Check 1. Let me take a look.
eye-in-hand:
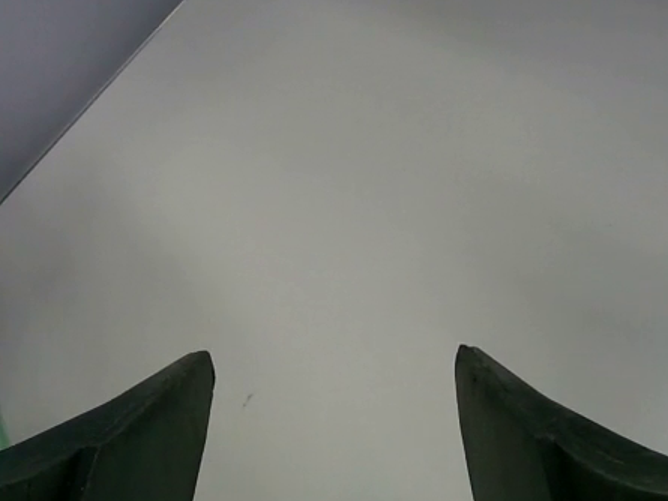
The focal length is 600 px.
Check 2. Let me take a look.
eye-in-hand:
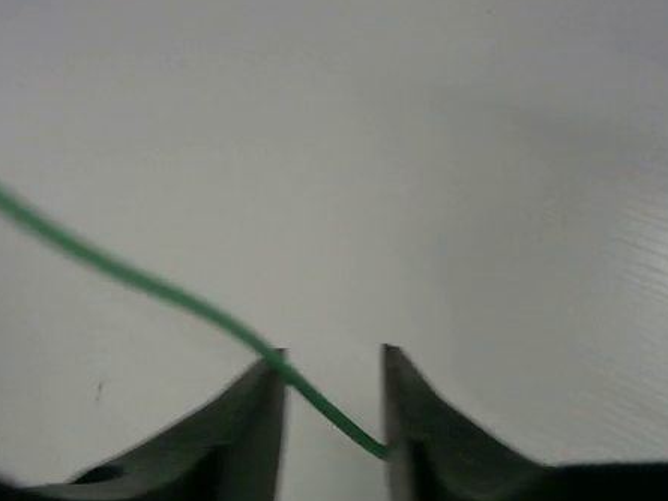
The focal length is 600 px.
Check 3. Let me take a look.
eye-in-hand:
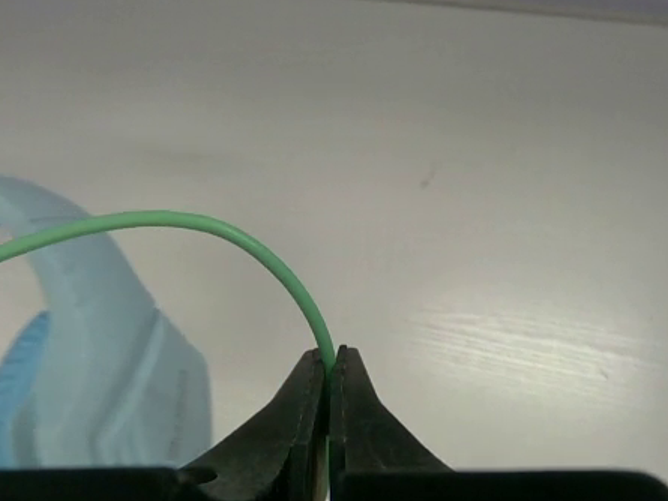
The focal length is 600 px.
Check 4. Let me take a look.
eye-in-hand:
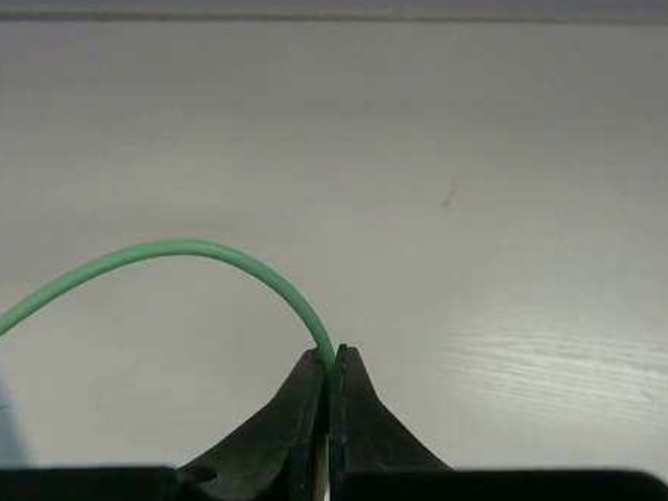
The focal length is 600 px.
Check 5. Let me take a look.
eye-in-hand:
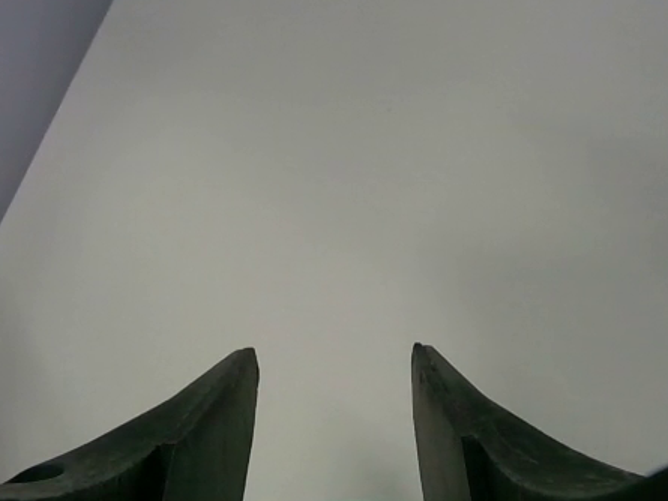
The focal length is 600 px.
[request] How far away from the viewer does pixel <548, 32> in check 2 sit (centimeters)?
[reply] ~23.6 cm
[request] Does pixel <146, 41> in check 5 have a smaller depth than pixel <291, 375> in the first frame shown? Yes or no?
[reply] no
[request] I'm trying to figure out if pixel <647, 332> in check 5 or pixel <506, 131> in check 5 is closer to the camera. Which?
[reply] pixel <647, 332> in check 5
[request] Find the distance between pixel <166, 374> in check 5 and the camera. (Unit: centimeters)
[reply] ~33.1 cm
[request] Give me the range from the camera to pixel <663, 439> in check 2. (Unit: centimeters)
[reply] ~18.5 cm
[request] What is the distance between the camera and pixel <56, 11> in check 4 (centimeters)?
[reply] ~70.1 cm
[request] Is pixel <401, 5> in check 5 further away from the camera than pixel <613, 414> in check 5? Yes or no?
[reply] yes
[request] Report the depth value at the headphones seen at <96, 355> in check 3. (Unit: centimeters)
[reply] ~21.6 cm
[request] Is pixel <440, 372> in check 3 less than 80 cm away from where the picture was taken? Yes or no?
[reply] yes
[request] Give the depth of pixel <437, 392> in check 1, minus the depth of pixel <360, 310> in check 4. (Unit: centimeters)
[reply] -13.0 cm
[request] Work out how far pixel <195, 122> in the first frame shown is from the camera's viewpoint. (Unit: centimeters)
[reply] ~58.0 cm
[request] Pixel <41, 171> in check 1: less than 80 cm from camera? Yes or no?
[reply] yes
